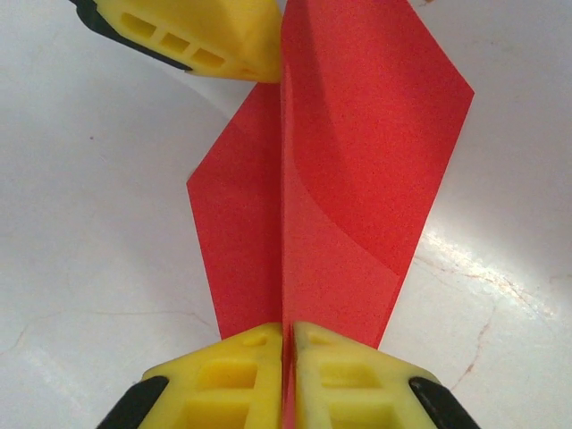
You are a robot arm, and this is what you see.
**Is it the case that pixel (x=262, y=231) lies farther from the camera than pixel (x=56, y=85)?
A) No
B) Yes**
A

**Does pixel (x=114, y=330) lie farther from the camera than pixel (x=99, y=158)?
A) Yes
B) No**
B

**how far is pixel (x=56, y=85) from pixel (x=114, y=330) in real life
A) 128 millimetres
B) 182 millimetres
C) 259 millimetres**
A

**Camera distance of pixel (x=344, y=378)?
A) 104 millimetres
B) 73 millimetres**
B

**Range to pixel (x=480, y=180)?
A) 108 millimetres
B) 323 millimetres
C) 155 millimetres
D) 224 millimetres**
C

**How far into the scene is pixel (x=129, y=183), counting from the camera?
A) 154 millimetres
B) 277 millimetres
C) 499 millimetres**
A

